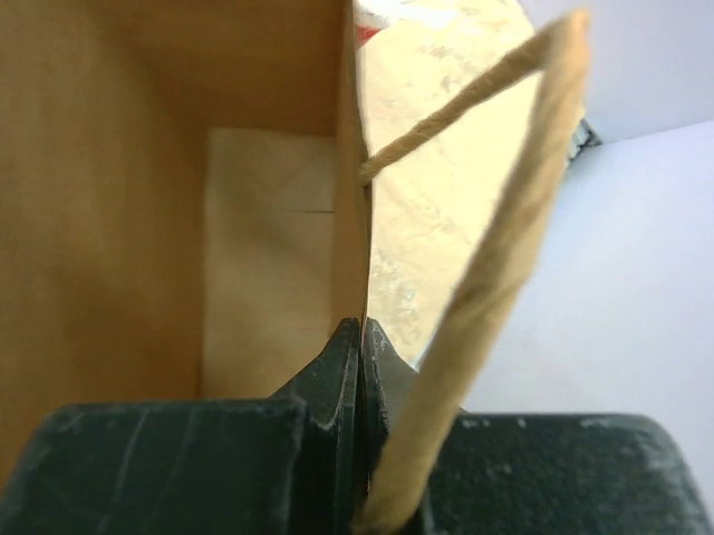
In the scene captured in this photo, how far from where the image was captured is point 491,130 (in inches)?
21.54

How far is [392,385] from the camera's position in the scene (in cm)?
8.7

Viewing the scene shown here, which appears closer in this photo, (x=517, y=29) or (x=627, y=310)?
(x=627, y=310)

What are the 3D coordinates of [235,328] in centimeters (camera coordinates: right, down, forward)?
(-12.2, 5.1, 41.1)

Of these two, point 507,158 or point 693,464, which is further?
point 507,158

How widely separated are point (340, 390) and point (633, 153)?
2.123 feet

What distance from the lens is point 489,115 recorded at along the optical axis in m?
0.54

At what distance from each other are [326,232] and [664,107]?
46.9cm

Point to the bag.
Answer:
(123, 178)

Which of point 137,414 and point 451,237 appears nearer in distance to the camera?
point 137,414

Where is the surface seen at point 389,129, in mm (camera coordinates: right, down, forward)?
(26, -160, 484)

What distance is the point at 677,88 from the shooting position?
52.2 centimetres

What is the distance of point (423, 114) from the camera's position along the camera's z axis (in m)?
0.50

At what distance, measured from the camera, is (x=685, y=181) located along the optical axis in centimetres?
49.0

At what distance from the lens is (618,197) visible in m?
0.55

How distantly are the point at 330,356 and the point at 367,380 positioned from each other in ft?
0.05

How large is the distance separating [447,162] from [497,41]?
174mm

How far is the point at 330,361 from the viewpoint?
3.98 inches
